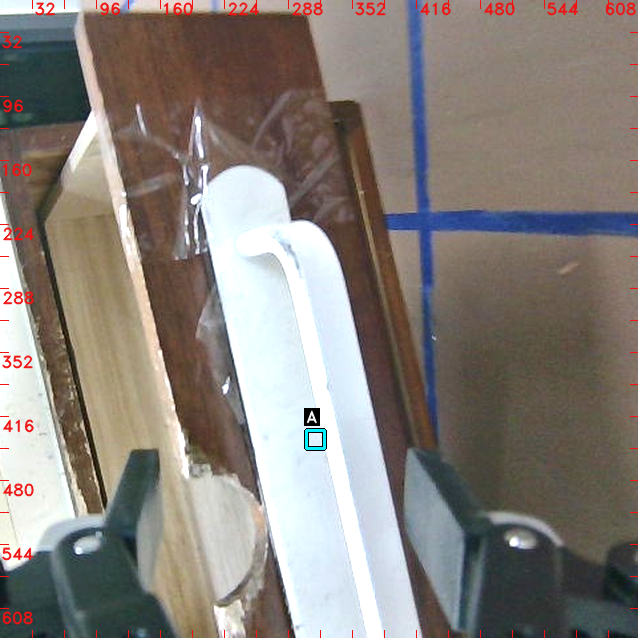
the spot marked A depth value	154 mm
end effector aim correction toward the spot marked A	right by 8 mm; up by 9 mm
